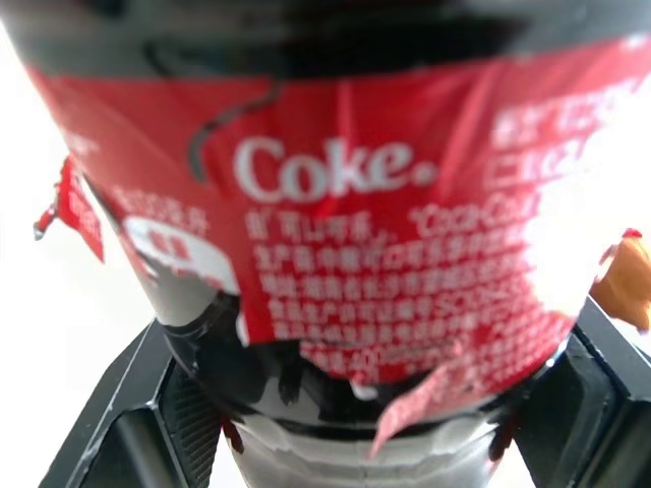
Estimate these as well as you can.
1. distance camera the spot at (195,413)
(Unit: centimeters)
Its depth is about 7 cm.
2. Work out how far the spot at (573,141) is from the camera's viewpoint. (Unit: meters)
It's 0.04 m away.
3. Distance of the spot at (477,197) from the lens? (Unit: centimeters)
That's 4 cm.
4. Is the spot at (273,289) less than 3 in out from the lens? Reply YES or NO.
YES.
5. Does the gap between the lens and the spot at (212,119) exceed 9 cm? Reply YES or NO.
NO.
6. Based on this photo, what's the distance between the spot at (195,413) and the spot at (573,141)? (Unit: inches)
Best guess: 3 in.
